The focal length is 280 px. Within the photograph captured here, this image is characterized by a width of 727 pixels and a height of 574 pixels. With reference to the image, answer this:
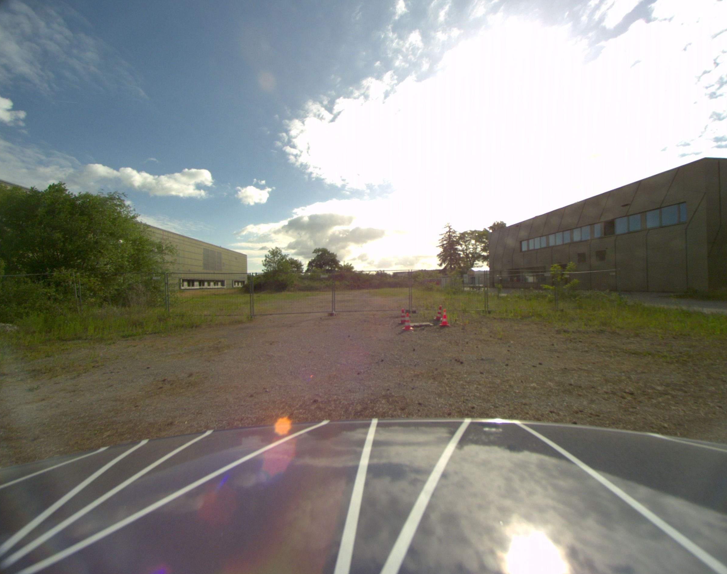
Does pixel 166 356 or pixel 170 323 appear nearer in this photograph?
pixel 166 356

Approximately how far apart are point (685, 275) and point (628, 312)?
59.2ft

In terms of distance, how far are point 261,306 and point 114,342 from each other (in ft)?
33.4

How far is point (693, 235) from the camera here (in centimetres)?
1963

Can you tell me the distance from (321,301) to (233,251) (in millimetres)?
56318

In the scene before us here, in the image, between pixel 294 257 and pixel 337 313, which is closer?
pixel 337 313

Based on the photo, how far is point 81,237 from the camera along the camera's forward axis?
13.6 meters

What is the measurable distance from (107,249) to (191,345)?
9.82 m

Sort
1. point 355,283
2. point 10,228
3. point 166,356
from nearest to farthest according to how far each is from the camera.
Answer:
point 166,356
point 10,228
point 355,283

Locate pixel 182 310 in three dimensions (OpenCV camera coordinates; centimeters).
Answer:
(-952, 124, 1502)

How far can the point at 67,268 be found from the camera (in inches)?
528

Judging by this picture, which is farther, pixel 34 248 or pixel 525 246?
pixel 525 246

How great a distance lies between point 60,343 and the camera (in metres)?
8.41

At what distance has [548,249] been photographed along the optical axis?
34404 millimetres

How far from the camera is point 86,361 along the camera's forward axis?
6.44m

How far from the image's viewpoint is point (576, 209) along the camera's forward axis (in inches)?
1176

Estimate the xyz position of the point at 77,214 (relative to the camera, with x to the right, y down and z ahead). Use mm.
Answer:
(-13841, -3518, 13971)

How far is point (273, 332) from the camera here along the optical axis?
9.55 meters

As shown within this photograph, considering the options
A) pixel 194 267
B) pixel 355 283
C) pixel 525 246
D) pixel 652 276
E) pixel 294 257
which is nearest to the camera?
pixel 652 276

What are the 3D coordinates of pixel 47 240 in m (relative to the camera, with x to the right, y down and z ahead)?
(-14.41, -2.13, 13.25)

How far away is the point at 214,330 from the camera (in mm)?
10241

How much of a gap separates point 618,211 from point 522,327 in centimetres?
2623

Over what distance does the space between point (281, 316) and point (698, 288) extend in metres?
29.5
